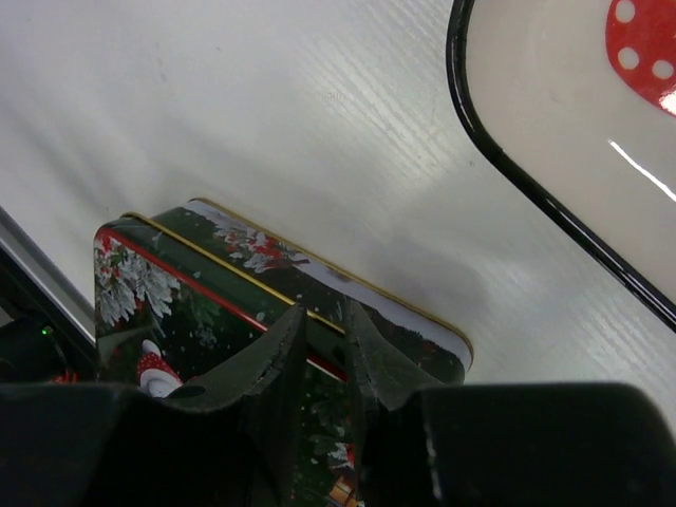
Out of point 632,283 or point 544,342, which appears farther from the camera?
point 544,342

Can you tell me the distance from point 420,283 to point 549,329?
53 mm

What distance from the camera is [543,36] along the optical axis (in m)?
0.122

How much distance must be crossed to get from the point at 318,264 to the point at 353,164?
0.051 metres

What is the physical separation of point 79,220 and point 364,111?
238 millimetres

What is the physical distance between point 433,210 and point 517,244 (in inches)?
1.32

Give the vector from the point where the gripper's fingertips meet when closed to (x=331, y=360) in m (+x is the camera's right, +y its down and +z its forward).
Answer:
(0.002, 0.019, 0.003)

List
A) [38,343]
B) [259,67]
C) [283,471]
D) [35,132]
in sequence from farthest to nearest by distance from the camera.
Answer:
1. [38,343]
2. [35,132]
3. [259,67]
4. [283,471]

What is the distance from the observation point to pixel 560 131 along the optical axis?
0.426 ft

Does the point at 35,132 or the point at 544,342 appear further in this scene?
the point at 35,132

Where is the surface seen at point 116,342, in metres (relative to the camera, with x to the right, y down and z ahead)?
(-0.111, 0.043, 0.205)

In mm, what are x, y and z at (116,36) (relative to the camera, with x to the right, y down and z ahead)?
(-111, -109, 205)

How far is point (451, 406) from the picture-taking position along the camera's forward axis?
0.108 ft

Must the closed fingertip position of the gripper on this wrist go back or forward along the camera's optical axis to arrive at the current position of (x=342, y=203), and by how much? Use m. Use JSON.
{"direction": "forward", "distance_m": 0.034}

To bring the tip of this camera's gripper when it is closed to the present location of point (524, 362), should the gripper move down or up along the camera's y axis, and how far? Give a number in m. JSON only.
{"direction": "down", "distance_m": 0.025}

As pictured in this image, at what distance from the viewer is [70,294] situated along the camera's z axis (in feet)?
1.163

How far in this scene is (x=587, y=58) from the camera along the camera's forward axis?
0.391ft

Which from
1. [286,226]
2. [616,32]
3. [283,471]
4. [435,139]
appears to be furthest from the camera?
[286,226]

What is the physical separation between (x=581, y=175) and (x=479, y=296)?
0.061 m

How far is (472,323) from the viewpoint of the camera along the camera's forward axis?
177mm

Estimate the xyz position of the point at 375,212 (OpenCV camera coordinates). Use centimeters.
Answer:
(1.5, -1.9, 17.7)

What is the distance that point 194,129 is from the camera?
206 millimetres

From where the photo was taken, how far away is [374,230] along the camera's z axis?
182 millimetres

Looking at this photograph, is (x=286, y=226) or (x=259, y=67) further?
(x=286, y=226)

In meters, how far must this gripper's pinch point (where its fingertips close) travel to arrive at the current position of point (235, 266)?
0.048

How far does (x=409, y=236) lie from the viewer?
174 millimetres

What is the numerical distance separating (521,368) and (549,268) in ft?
0.159
